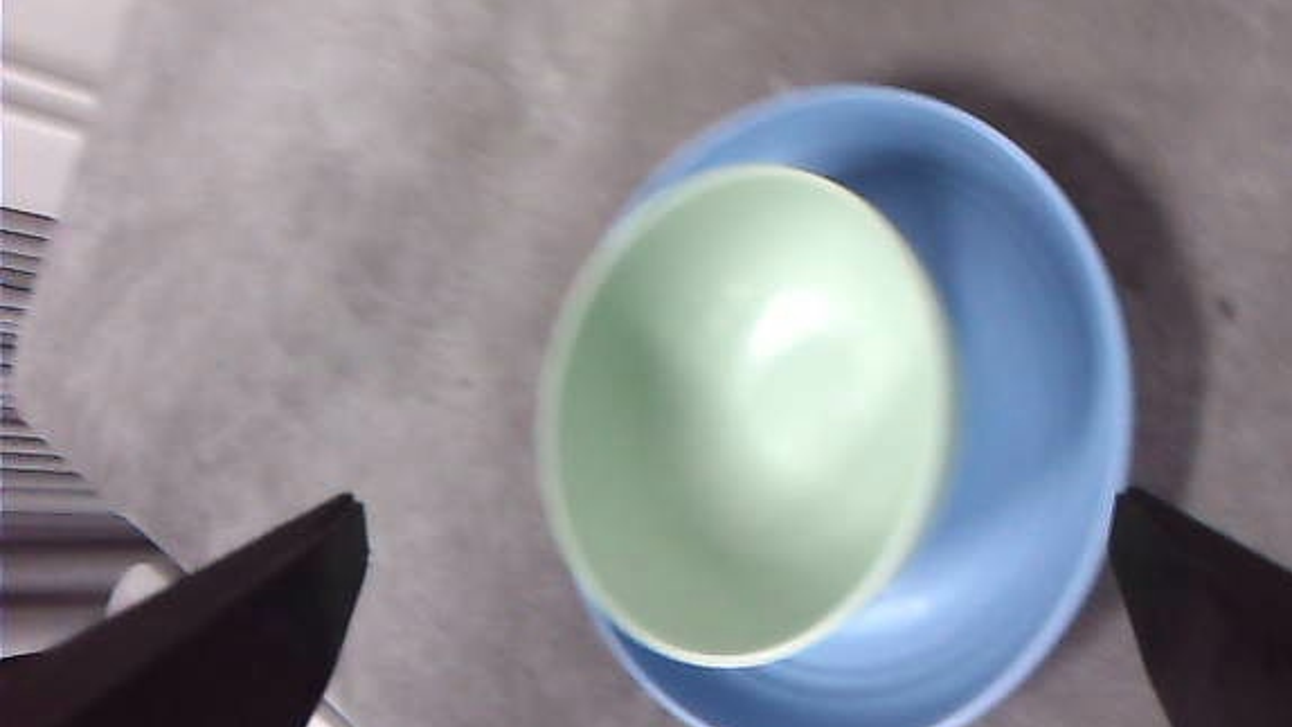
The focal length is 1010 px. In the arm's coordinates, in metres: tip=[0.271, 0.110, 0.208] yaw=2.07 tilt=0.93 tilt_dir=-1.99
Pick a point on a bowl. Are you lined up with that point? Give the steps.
Bowl: at (743, 422)
Going straight down, the gripper lands at: (1188, 582)
Error right in the image ≈ -0.131 m
Error up in the image ≈ 0.052 m
Image right, in the arm's axes = (cos(yaw), sin(yaw)) = (cos(2.07), sin(2.07)) = (-0.479, 0.878)
Image up, in the arm's axes = (-sin(yaw), cos(yaw)) = (-0.878, -0.479)
Move = error right · image right + error up · image up = -0.131 · (-0.479, 0.878) + 0.052 · (-0.878, -0.479) = (0.017, -0.140) m
New position = tip + move = (0.271, 0.110) + (0.017, -0.140) = (0.288, -0.030) m
Length of the move = √(0.017² + (-0.140)²) = 0.141 m
Lined up (within 0.02 m)? 0.141 ≥ 0.02, so no
